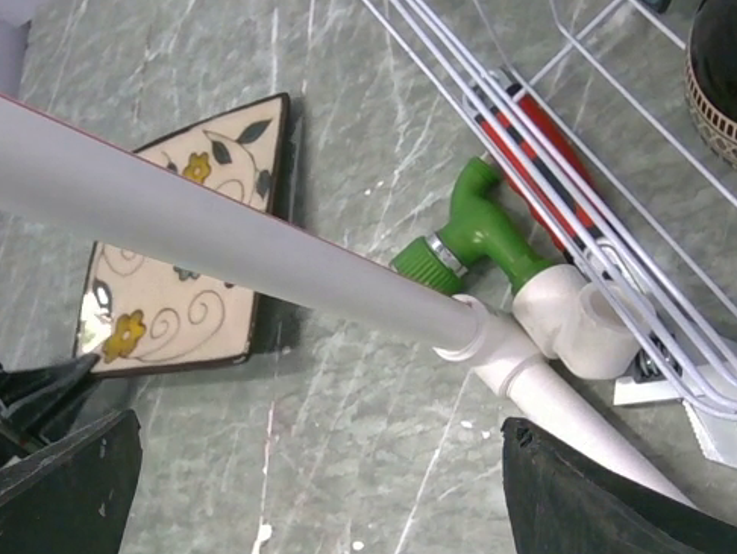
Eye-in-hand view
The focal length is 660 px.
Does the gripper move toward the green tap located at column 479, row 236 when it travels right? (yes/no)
yes
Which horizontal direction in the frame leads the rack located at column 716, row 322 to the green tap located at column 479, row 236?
left
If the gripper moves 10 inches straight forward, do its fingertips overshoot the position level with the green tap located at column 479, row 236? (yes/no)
yes
